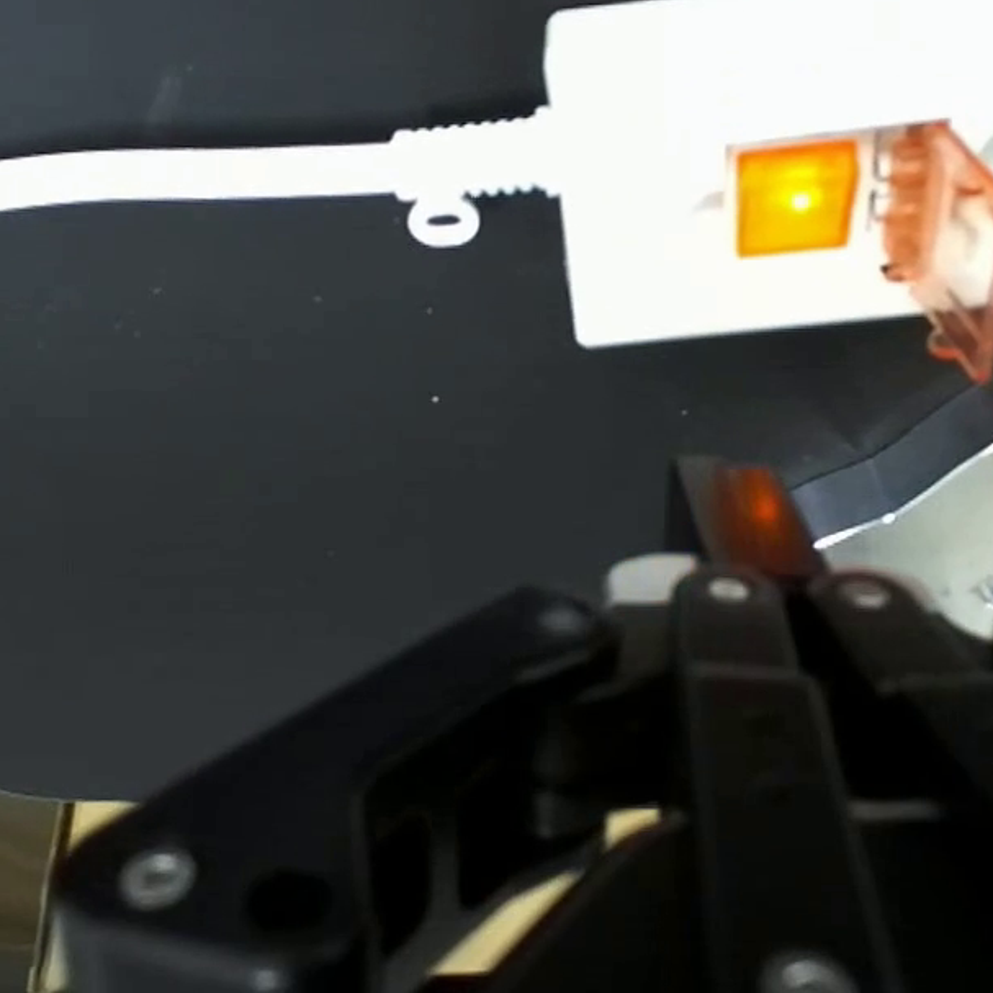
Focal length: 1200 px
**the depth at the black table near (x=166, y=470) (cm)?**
It's roughly 29.2 cm from the lens.

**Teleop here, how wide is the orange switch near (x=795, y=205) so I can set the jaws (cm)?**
Around 2.0 cm across.

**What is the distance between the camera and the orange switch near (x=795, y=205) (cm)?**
20.2 cm or so.

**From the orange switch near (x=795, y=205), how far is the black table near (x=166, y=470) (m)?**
Just about 0.167 m.

